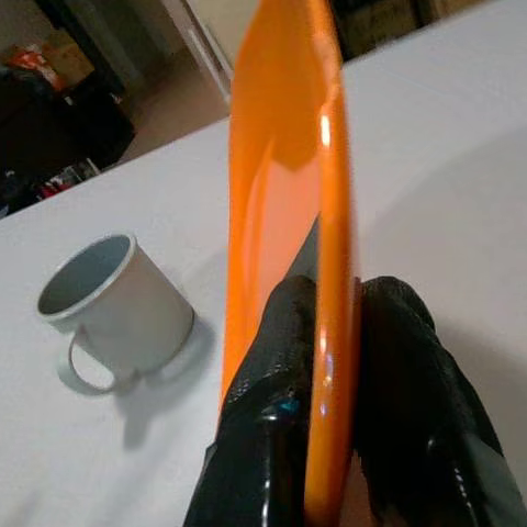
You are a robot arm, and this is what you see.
Width-wise, the mug at (109, 296) comes in at 9 centimeters.
In this photo, of the orange plate at (289, 150) and the mug at (109, 296), the more distant one is the mug.
